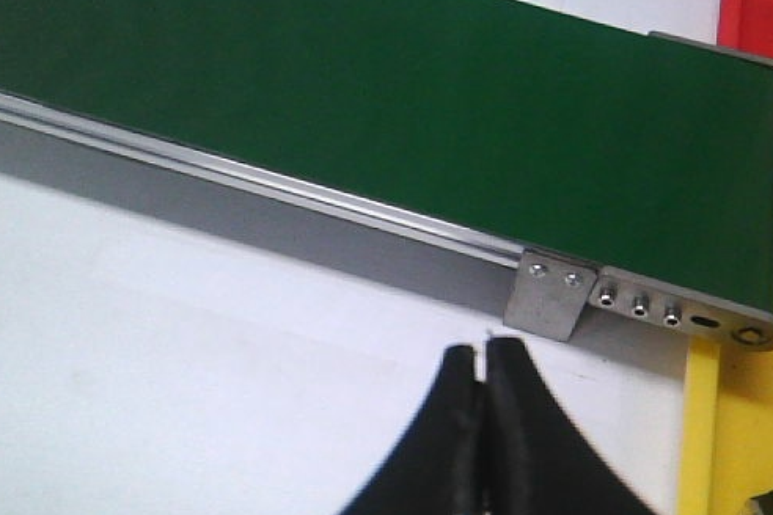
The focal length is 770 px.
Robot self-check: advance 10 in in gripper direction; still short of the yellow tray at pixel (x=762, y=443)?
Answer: No.
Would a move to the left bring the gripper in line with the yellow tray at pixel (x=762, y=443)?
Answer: No.
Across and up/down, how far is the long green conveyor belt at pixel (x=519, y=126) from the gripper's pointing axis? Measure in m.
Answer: Right: 0.019 m, down: 0.029 m.
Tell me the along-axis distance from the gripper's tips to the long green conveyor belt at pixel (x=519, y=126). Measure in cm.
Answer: 25.9 cm.
